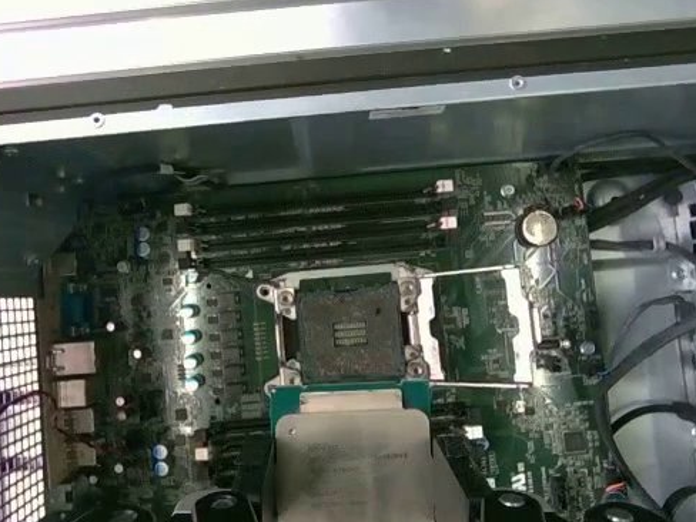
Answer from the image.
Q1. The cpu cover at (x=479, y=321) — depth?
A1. Somewhere near 33.0 cm.

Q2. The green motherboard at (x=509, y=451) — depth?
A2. Somewhere near 32.8 cm.

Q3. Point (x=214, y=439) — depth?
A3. Somewhere near 31.5 cm.

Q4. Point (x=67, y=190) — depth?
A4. Somewhere near 27.2 cm.

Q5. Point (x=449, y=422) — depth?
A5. Somewhere near 32.2 cm.

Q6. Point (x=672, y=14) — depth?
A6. Somewhere near 34.8 cm.

